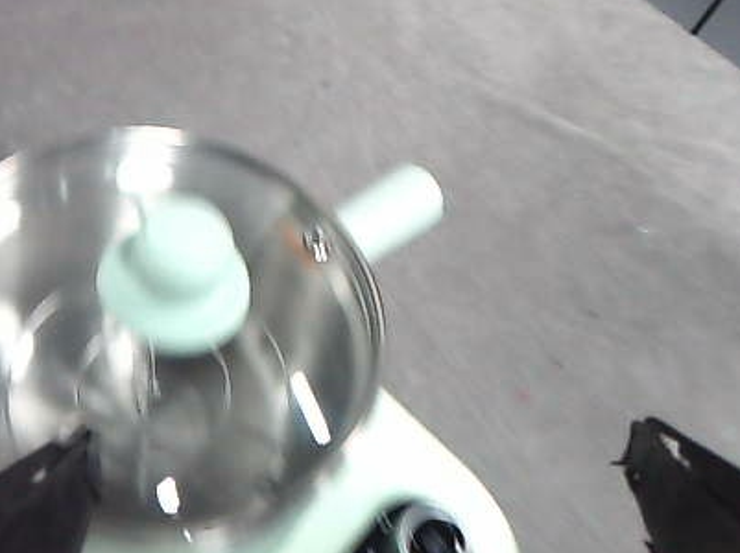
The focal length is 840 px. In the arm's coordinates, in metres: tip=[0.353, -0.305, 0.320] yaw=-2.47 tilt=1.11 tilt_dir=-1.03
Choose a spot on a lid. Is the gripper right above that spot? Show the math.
Lid: at (141, 284)
Where the gripper would land: below the image
Gap right in the image ≈ -0.047 m
Gap up in the image ≈ 0.109 m
Image right, in the arm's axes = (cos(yaw), sin(yaw)) = (cos(-2.47), sin(-2.47)) = (-0.783, -0.622)
Image up, in the arm's axes = (-sin(yaw), cos(yaw)) = (0.622, -0.783)
Move = gap right × image right + gap up × image up = -0.047 × (-0.783, -0.622) + 0.109 × (0.622, -0.783) = (0.105, -0.056) m
Target = tip + move = (0.353, -0.305) + (0.105, -0.056) = (0.458, -0.361) m
Distance to move = √(0.105² + (-0.056)²) = 0.119 m
Lined up (within 0.02 m)? 0.119 ≥ 0.02, so no
